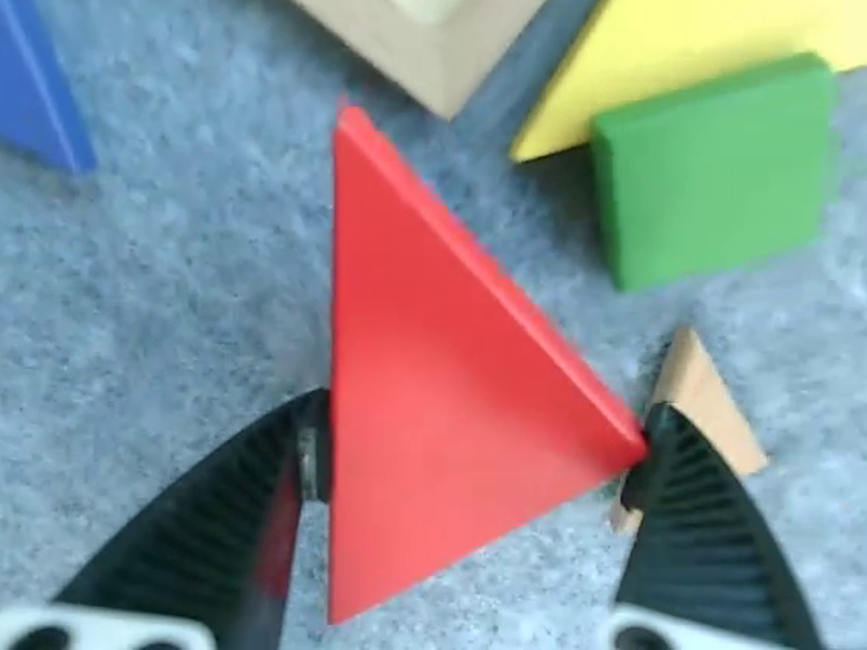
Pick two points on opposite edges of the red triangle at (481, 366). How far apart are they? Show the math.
Actual size ≈ 3.8 cm
Endpoints: (334, 365), (588, 368)
Size in the image = sqrt((588 - 334)^2 + (368 - 365)^2) = 254 px
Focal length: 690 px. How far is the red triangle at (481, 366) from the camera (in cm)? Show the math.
Distance from the camera = focal length * actual size / size in the image = 690 * 3.8 / 254 = 10.3 cm
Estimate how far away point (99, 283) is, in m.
0.135
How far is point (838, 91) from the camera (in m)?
0.122
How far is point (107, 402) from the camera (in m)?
0.144
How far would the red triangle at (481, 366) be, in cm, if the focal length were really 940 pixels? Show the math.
Distance from the camera = focal length * actual size / size in the image = 940 * 3.8 / 254 = 14.1 cm
